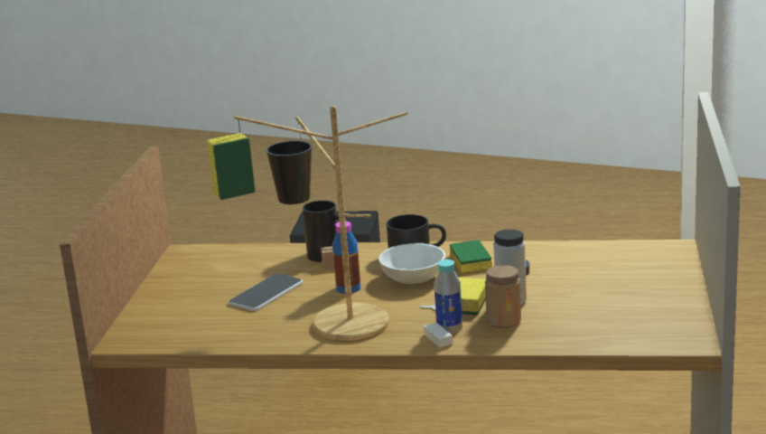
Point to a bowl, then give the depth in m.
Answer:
(411, 262), 2.732 m

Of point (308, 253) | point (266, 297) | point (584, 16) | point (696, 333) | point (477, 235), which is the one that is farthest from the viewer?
point (584, 16)

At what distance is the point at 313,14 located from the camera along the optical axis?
6263 millimetres

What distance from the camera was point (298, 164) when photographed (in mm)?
2468

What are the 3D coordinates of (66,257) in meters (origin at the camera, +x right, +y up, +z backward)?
(-0.578, -0.073, -2.383)

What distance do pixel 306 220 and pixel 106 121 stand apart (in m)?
4.507

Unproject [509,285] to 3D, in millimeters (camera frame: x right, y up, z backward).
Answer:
(233, -126, -2418)

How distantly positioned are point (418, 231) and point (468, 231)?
2.550 m

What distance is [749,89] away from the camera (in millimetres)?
5489

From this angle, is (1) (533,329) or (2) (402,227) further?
(2) (402,227)

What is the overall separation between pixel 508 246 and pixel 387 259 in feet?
1.061

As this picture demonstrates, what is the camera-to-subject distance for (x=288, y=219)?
552.9cm

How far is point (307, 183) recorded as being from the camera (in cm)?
250.3

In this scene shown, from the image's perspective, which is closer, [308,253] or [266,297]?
[266,297]

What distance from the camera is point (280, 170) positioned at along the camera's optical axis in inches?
97.37

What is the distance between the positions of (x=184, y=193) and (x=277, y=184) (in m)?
3.481

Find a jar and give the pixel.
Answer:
[502,297]

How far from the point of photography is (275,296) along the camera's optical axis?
2.635 m

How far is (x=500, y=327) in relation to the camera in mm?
2450
